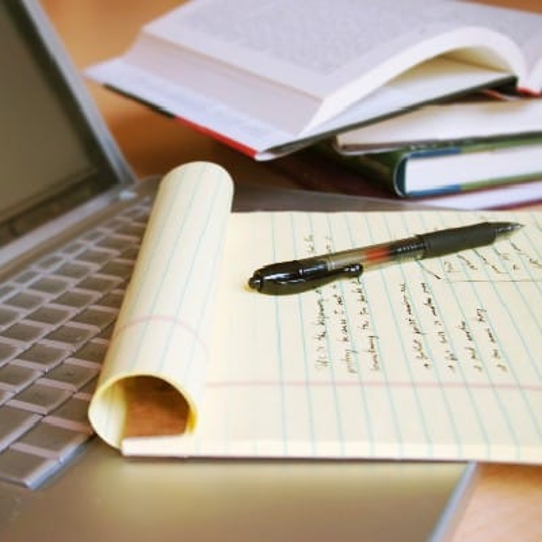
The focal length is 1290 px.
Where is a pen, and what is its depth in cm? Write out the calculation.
Location: (373, 258)
Opposite edges: (248, 285), (519, 225)
Span in pixels = √((519 - 248)² + (285 - 225)²) = 278 px
Physical span ≈ 14.5 cm
Depth = focal length · physical span / span in pixels = 1290 · 14.5 / 278 = 67.3 cm
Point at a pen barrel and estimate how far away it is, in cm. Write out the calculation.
Location: (377, 254)
Opposite edges: (320, 259), (423, 247)
Span in pixels = √((423 - 320)² + (259 - 247)²) = 104 px
Physical span ≈ 5.5 cm
Depth = focal length · physical span / span in pixels = 1290 · 5.5 / 104 = 68.2 cm
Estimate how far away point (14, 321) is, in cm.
68.5
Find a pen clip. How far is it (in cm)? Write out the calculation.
Location: (308, 281)
Opposite edges: (258, 290), (363, 268)
Span in pixels = √((363 - 258)² + (290 - 268)²) = 107 px
Physical span ≈ 5.5 cm
Depth = focal length · physical span / span in pixels = 1290 · 5.5 / 107 = 66.3 cm
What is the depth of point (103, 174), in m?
0.874
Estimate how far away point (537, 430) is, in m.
0.554
